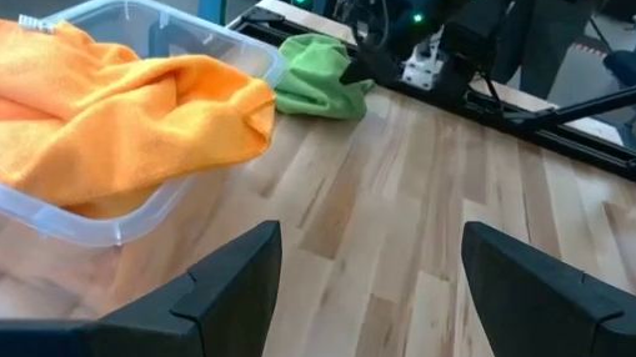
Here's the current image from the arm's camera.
Give the along-axis distance from the fingertip plane to the orange towel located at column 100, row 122. Report lengths in inches. A rough figure will do. Say it as you would aloud.

five inches

In order to align with the orange towel, should the arm translate left or right?

left

